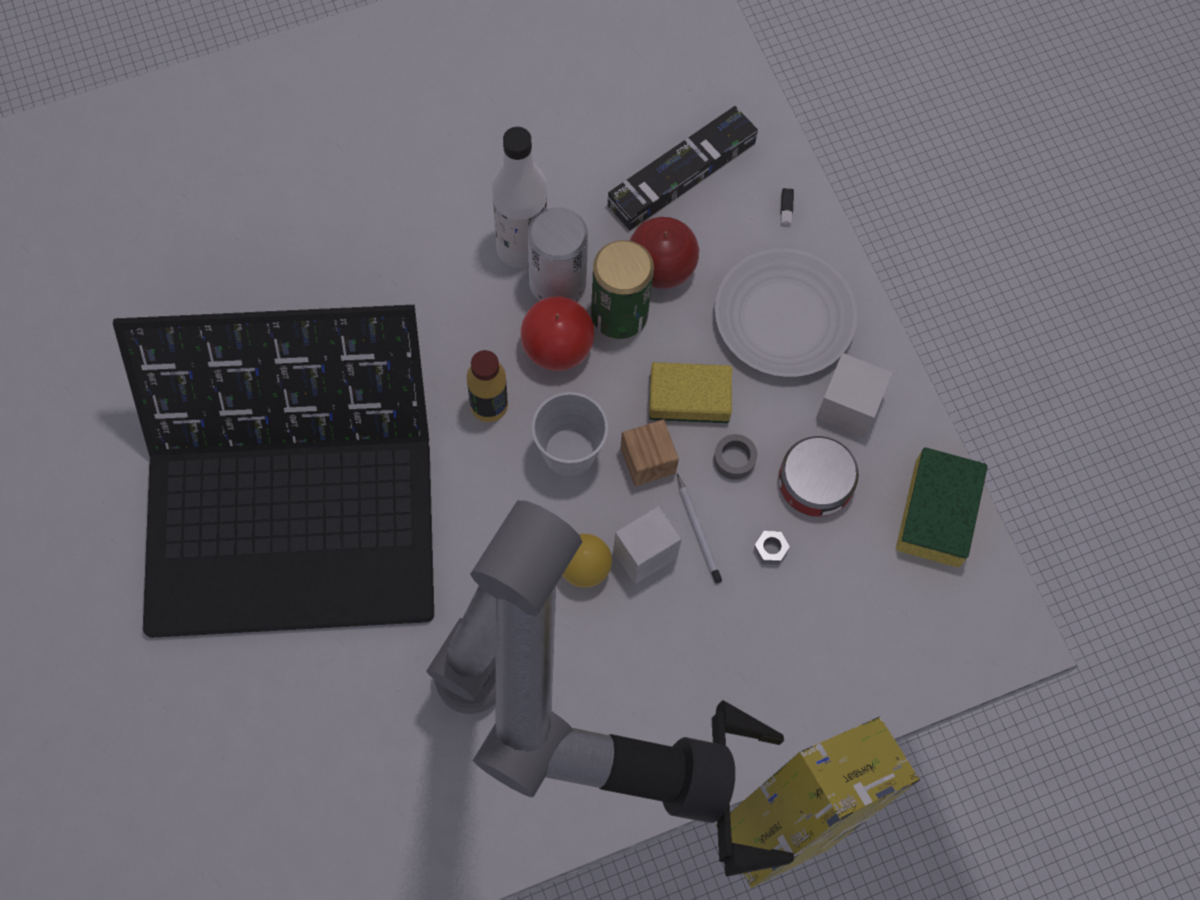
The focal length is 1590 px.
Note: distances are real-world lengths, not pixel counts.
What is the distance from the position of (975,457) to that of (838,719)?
100.1cm

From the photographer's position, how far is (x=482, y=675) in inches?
61.82

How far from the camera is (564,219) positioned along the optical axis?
1737 millimetres

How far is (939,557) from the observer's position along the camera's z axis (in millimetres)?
1718

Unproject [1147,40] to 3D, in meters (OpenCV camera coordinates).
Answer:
(0.989, -0.739, 2.864)

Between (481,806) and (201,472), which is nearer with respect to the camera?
(481,806)

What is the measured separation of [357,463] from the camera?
5.724 ft

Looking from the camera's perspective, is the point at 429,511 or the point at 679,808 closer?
the point at 679,808

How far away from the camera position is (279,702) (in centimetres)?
166.0

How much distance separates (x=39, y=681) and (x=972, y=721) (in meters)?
1.384

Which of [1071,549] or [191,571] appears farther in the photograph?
[1071,549]

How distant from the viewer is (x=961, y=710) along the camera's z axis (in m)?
1.675

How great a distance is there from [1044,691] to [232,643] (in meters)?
1.315

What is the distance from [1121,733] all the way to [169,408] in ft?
4.973

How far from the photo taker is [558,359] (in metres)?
1.752

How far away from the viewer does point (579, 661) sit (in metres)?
1.684

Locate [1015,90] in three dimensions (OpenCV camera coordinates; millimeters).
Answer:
(738, -639, 2819)
